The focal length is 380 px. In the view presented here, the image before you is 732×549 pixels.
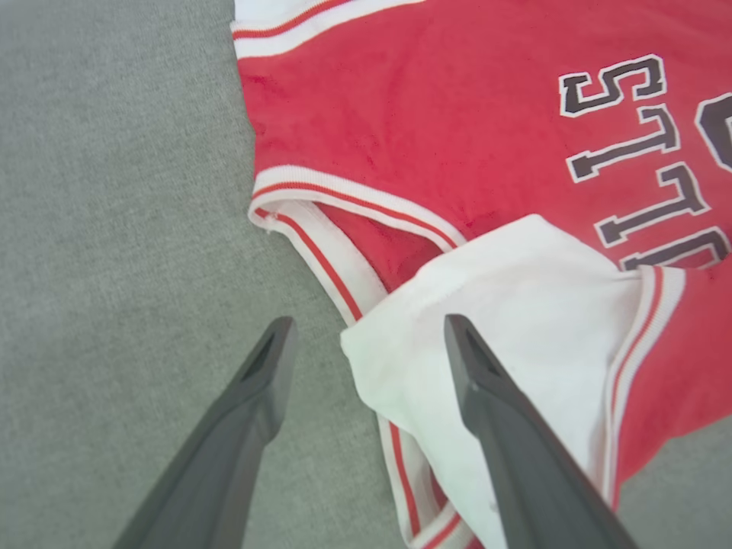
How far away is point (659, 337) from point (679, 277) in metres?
0.031

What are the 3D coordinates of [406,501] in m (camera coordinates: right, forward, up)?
(0.018, 0.169, -0.101)

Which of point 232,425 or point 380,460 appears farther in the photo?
point 380,460

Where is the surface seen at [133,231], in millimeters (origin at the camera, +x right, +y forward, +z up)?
(-114, 185, 21)

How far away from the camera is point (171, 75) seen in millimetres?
200

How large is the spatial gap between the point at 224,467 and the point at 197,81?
20.1cm

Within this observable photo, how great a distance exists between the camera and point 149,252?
183 mm

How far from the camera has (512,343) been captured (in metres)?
0.163

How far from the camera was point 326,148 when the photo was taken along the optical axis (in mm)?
186

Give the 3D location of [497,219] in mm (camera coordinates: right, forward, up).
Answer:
(63, 180, 26)

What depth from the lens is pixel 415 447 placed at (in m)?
0.171

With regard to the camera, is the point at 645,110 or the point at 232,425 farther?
the point at 645,110

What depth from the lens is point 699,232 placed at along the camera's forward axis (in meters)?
0.183

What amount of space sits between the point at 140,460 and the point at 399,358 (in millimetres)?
125

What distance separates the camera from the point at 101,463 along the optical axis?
171 millimetres

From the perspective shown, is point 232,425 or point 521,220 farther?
point 521,220

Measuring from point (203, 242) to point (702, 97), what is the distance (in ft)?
0.914

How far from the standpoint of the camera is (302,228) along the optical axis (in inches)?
7.17

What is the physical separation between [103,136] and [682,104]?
0.311m

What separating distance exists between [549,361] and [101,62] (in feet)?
0.911

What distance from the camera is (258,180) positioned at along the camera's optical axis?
0.179 m
